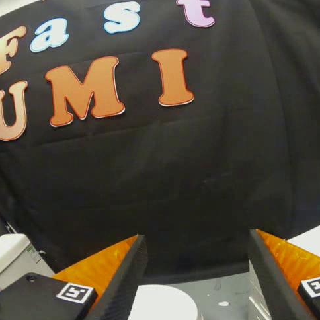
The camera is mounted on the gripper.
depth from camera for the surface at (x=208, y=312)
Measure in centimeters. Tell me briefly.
The surface at (x=208, y=312) sits 86.4 cm from the camera.
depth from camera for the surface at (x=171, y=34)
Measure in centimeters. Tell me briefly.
The surface at (x=171, y=34) sits 100.2 cm from the camera.
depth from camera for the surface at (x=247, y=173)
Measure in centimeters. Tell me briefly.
The surface at (x=247, y=173) sits 111.7 cm from the camera.
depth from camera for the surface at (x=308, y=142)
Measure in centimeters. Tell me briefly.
The surface at (x=308, y=142) sits 98.7 cm from the camera.
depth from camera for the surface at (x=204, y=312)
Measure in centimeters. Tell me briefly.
The surface at (x=204, y=312) sits 86.9 cm from the camera.
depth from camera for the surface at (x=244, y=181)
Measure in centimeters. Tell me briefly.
The surface at (x=244, y=181) sits 112.1 cm from the camera.
